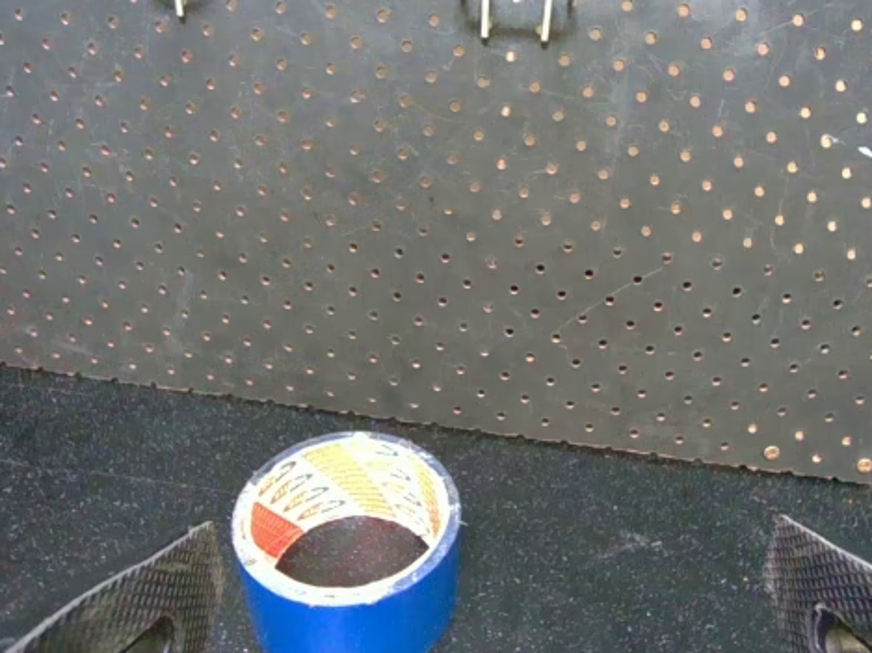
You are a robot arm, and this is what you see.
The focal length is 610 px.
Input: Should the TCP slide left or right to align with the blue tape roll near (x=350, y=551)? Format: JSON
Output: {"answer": "left"}
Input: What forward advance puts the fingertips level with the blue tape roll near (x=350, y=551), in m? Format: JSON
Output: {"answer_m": 0.132}
